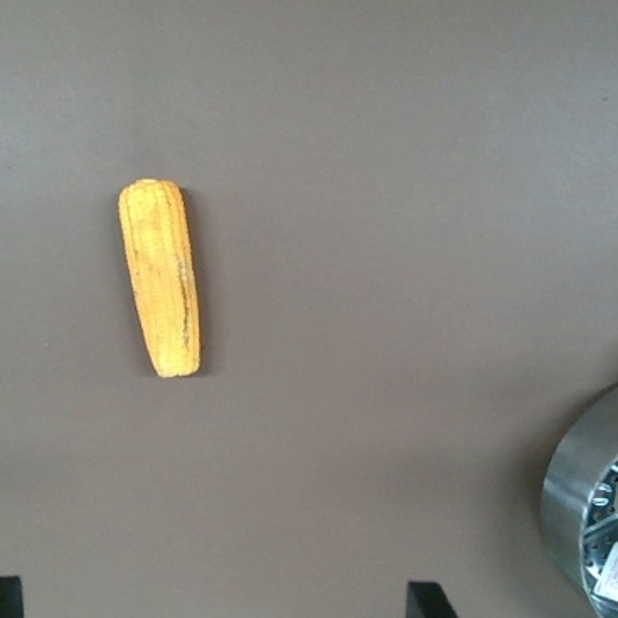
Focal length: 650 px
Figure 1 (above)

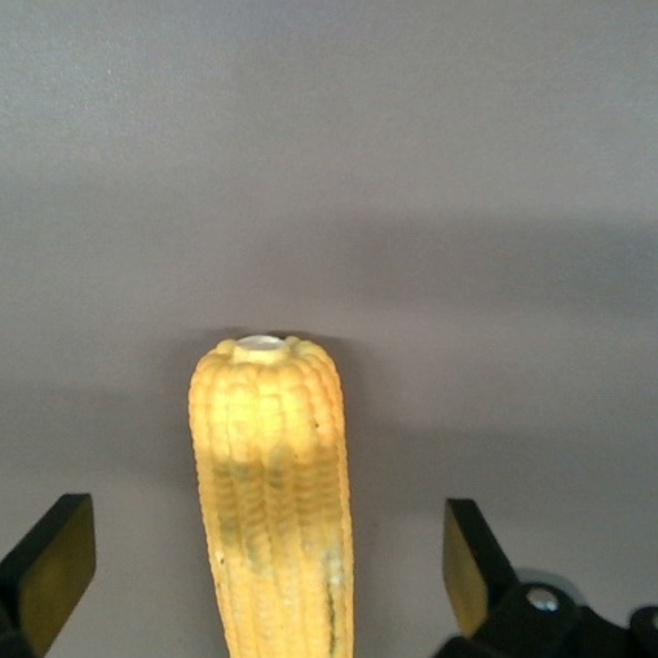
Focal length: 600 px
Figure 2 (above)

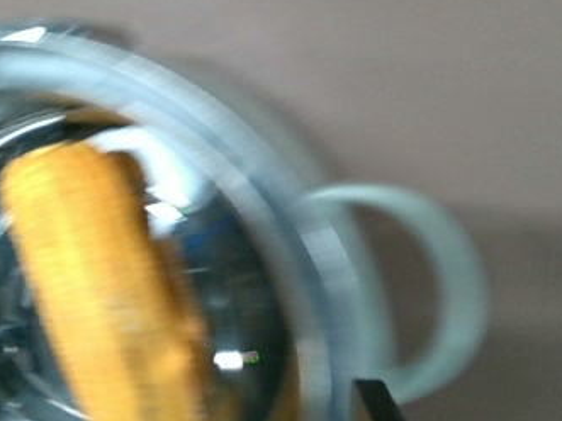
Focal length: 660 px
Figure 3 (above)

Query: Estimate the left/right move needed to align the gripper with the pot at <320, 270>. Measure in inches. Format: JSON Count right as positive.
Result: {"right_in": 1.8}
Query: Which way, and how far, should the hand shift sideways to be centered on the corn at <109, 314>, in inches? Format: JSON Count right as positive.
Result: {"right_in": -1.0}
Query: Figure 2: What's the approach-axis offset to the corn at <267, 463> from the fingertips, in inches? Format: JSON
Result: {"result_in": 0.5}
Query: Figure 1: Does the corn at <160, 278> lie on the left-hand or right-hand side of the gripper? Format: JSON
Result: {"result": "left"}
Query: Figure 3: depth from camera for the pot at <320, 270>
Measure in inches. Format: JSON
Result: {"result_in": 7.7}
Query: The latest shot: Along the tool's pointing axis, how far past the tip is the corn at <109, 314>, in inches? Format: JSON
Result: {"result_in": 3.1}
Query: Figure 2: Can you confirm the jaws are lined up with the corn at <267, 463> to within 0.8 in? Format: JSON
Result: {"result": true}
